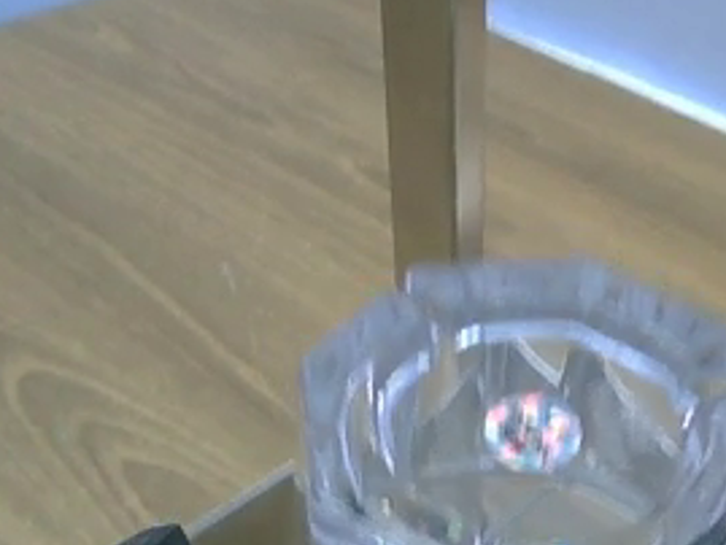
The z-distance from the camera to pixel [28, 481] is 325 millimetres.
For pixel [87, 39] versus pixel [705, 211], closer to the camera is pixel [705, 211].
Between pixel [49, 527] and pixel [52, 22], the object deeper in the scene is pixel [52, 22].
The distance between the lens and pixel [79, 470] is 327 millimetres.
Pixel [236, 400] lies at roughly 349 millimetres from the camera.
